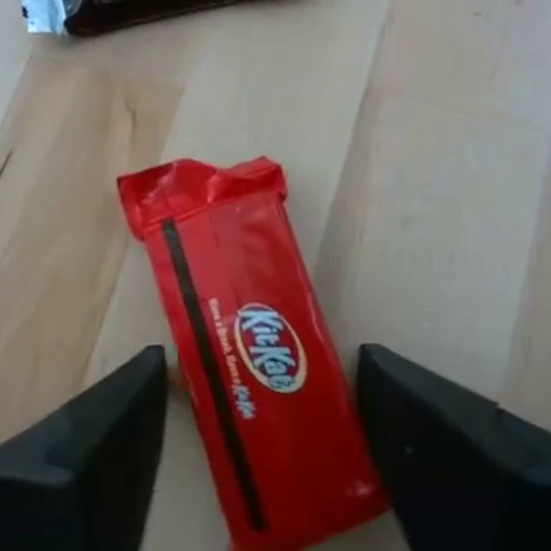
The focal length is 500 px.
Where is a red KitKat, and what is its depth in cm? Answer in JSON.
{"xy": [250, 360], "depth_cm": 9.9}
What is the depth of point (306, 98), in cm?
12.3
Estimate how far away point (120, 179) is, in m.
0.112
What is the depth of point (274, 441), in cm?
9.7
